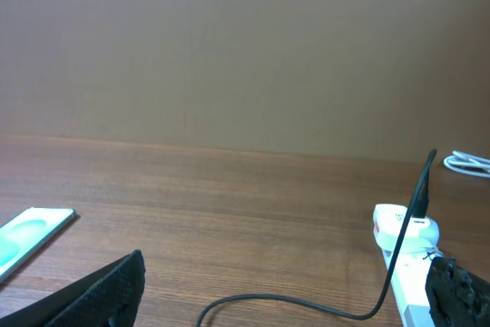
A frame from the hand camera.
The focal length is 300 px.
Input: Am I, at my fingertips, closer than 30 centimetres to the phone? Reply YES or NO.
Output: NO
